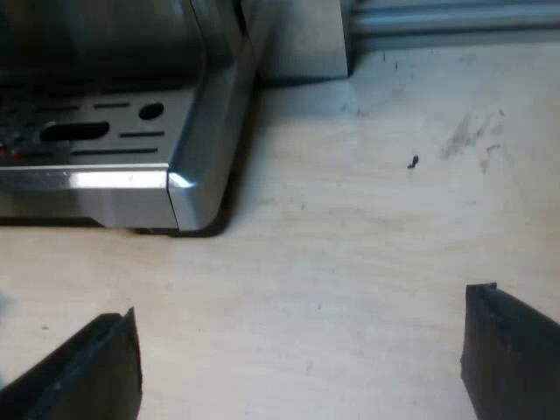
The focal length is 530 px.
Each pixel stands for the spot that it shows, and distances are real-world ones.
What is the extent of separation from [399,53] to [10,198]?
0.328 m

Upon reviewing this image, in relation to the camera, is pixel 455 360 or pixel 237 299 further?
pixel 237 299

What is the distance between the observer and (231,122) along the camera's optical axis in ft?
1.287

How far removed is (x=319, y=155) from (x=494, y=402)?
0.324 m

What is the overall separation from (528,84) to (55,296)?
0.380 m

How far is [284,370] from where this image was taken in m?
0.310

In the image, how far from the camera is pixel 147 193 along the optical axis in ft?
1.148

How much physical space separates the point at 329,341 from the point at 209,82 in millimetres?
209

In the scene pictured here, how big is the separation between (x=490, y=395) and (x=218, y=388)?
238 mm

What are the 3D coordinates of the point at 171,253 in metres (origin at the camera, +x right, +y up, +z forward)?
(-0.082, -0.024, 0.377)

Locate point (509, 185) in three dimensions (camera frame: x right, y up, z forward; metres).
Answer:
(0.148, 0.023, 0.358)

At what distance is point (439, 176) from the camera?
0.374 metres

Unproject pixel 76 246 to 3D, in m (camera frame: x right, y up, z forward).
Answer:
(-0.156, -0.020, 0.398)

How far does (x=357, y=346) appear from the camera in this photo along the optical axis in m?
0.310

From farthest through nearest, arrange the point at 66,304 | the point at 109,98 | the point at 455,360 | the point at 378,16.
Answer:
1. the point at 378,16
2. the point at 109,98
3. the point at 66,304
4. the point at 455,360

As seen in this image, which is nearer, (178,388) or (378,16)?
(178,388)

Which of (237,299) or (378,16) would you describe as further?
(378,16)

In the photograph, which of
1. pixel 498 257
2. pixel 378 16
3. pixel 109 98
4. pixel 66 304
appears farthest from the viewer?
pixel 378 16

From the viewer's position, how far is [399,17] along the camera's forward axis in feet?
1.478

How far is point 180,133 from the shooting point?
1.199 feet

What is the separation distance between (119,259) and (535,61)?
13.84 inches

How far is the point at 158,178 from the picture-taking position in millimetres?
346

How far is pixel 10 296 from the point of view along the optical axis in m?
0.382
